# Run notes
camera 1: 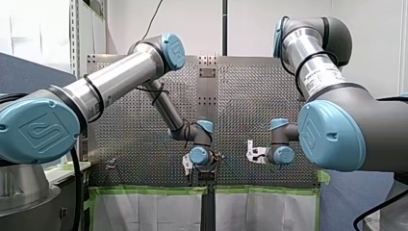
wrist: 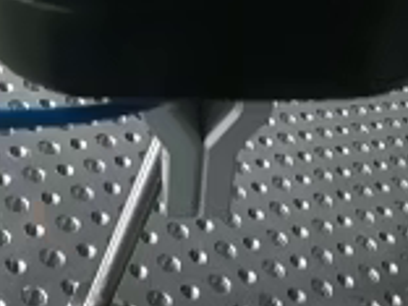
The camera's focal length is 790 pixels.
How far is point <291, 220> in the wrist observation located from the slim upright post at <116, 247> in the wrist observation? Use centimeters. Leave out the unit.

12.4

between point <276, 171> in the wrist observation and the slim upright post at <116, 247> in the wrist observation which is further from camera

point <276, 171> in the wrist observation

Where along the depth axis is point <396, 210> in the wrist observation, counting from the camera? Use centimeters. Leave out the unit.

37.8

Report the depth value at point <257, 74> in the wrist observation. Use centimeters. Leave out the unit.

9.1

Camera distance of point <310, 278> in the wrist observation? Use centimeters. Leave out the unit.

31.4

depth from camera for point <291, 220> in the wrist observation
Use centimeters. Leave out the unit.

34.1

